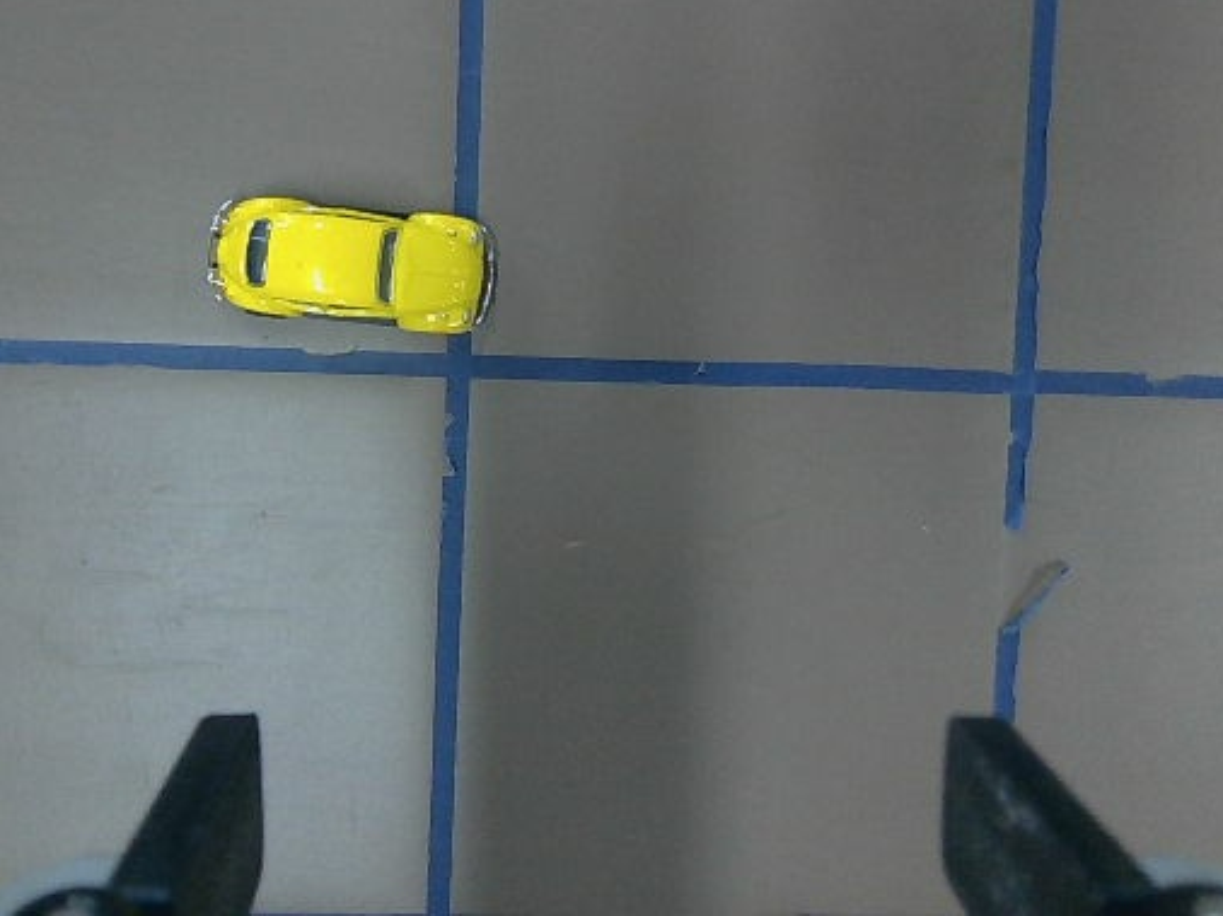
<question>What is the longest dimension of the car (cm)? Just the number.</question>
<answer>11.3</answer>
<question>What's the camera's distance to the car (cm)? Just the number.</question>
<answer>43.6</answer>
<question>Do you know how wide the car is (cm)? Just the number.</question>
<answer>4.2</answer>
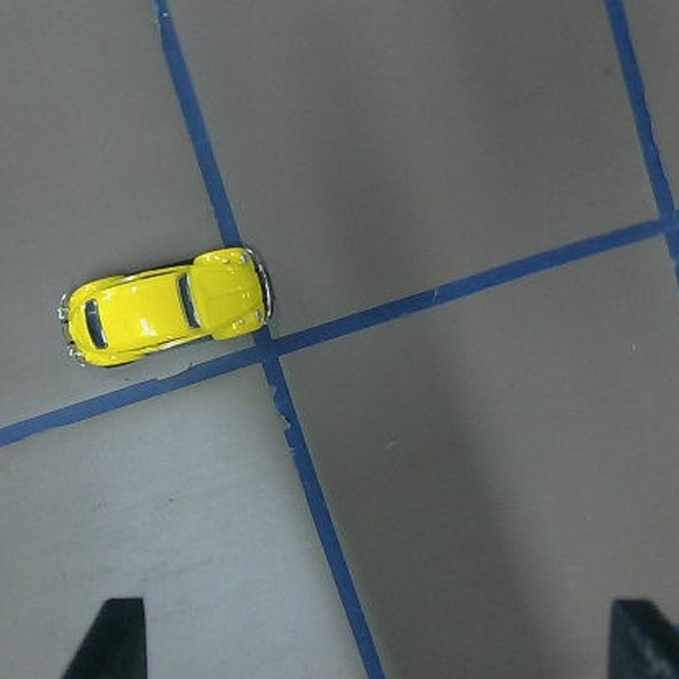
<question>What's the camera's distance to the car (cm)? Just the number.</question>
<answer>40.0</answer>
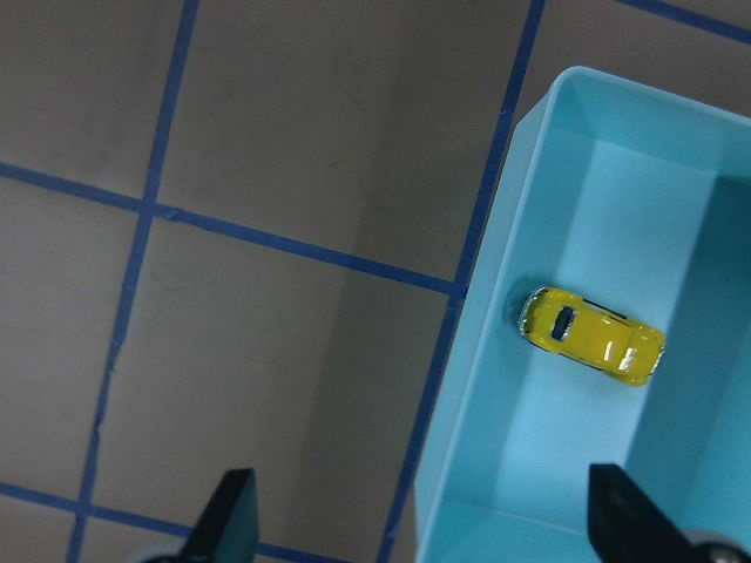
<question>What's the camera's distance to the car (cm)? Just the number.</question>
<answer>38.4</answer>
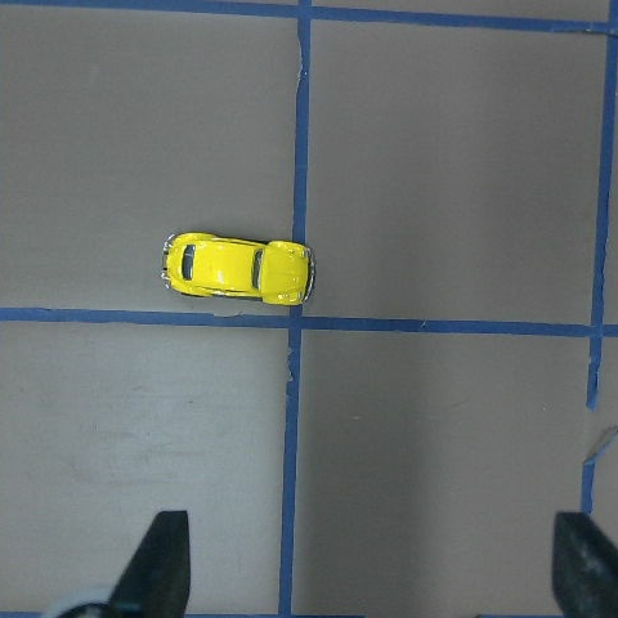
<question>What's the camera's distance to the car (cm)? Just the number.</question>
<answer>43.5</answer>
